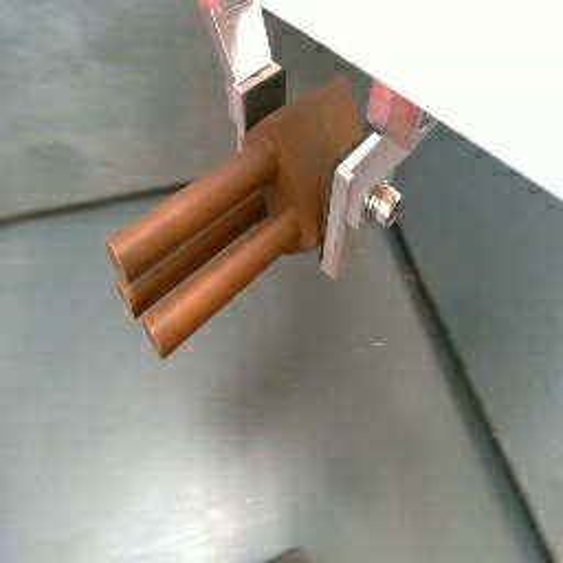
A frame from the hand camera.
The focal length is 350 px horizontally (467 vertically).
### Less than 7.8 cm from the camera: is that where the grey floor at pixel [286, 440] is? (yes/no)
No.

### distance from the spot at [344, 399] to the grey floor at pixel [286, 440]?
Approx. 3.9 cm.

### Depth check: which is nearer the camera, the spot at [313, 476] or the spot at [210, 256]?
The spot at [210, 256].

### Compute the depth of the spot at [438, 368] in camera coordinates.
Approx. 21.5 cm.

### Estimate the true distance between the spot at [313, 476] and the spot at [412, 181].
Approx. 17.0 cm.

